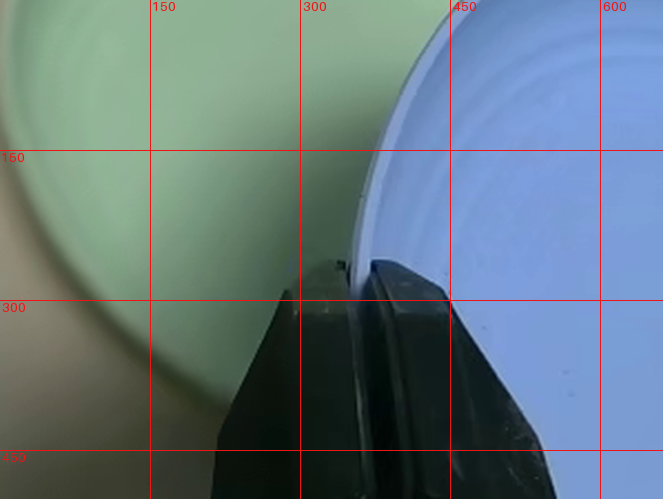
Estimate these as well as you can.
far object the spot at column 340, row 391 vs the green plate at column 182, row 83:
green plate at column 182, row 83
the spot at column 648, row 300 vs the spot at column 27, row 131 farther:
spot at column 27, row 131
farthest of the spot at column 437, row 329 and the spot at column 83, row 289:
spot at column 83, row 289
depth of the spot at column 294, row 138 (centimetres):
25.6
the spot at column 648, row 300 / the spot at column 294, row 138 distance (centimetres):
12.0
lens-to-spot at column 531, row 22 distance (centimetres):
16.3
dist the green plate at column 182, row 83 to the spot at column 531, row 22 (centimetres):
11.8
